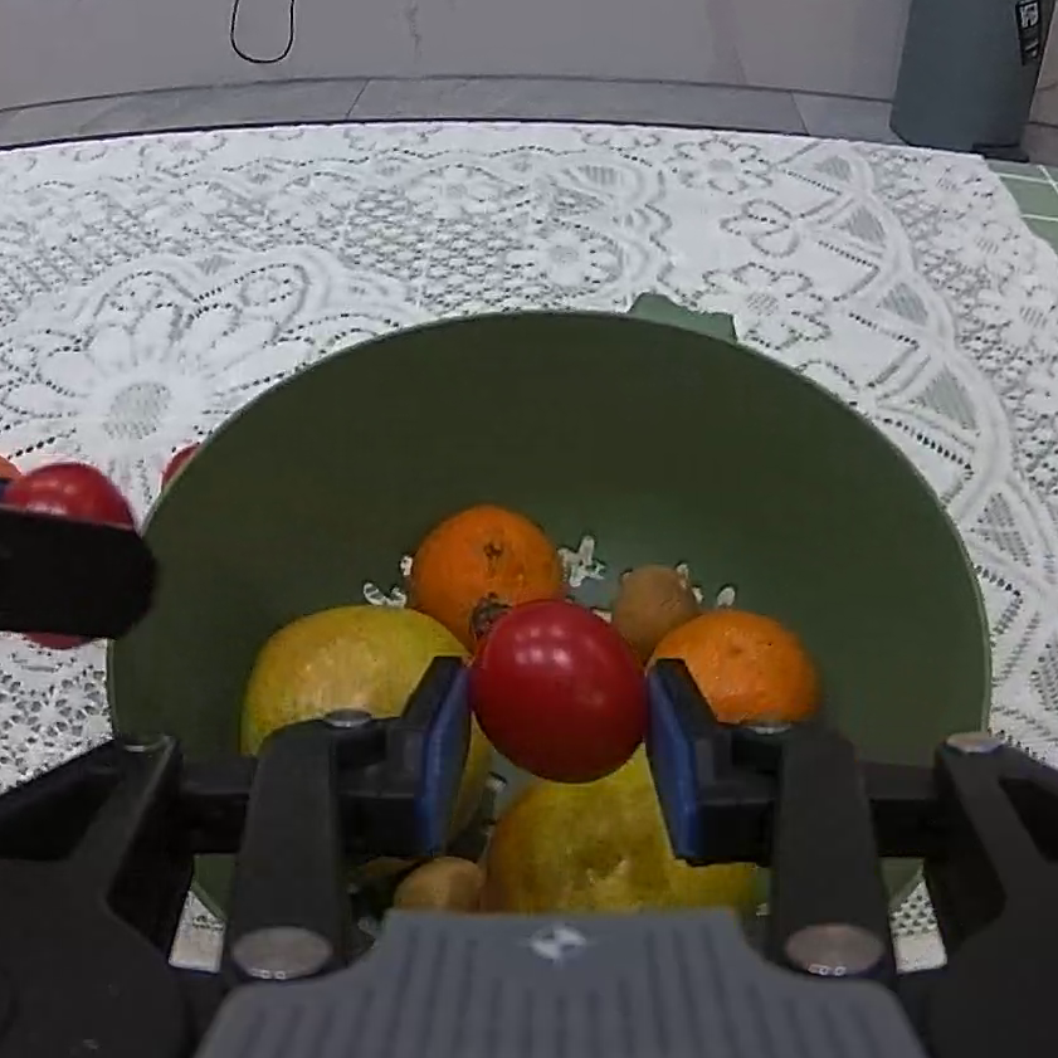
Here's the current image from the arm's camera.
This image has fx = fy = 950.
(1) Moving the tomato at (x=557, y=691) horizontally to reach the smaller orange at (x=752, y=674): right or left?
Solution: right
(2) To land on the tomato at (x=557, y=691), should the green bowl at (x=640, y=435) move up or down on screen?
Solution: down
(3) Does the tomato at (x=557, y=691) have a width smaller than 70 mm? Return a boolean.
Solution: true
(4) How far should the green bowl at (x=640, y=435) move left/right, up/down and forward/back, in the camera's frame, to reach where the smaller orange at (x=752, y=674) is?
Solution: 25 mm to the right / 62 mm down / 48 mm back
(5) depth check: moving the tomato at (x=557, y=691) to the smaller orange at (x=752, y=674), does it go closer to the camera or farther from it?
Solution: farther
